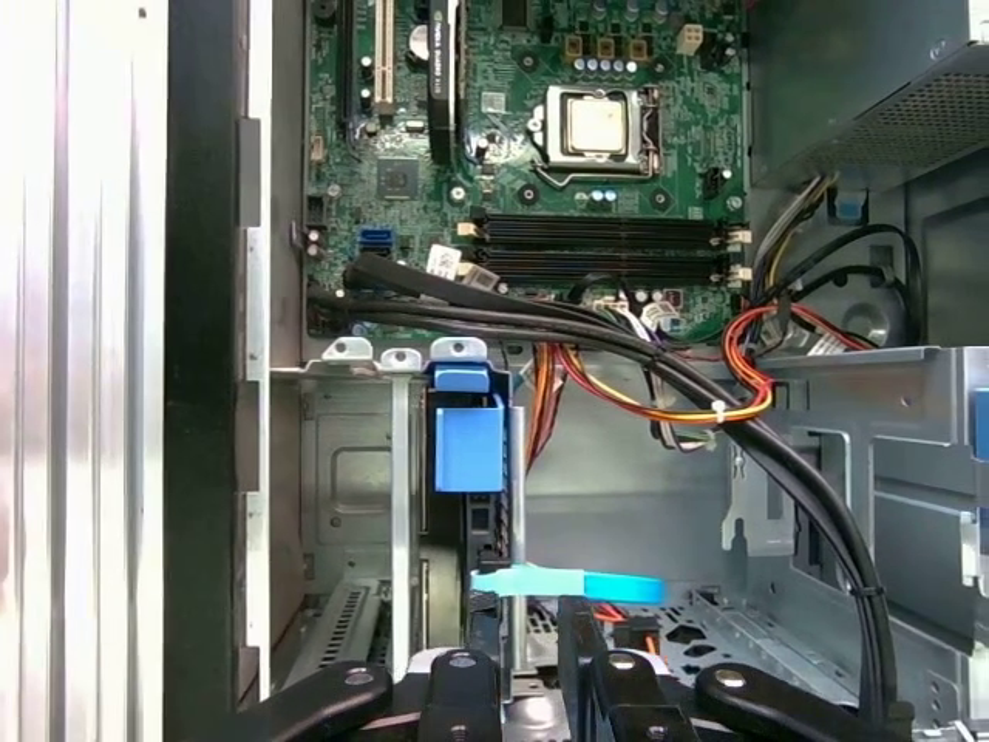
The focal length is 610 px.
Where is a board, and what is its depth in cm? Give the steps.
Pixel: (373, 166)
Endpoints: (309, 145), (742, 145)
Size in the image = 742 - 309 = 433 px
True size ~ 24.3 cm
Depth = focal length * true size / size in the image = 610 * 24.3 / 433 = 34.2 cm
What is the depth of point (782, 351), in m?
0.324
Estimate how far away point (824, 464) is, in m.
0.352
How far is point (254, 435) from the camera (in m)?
0.175
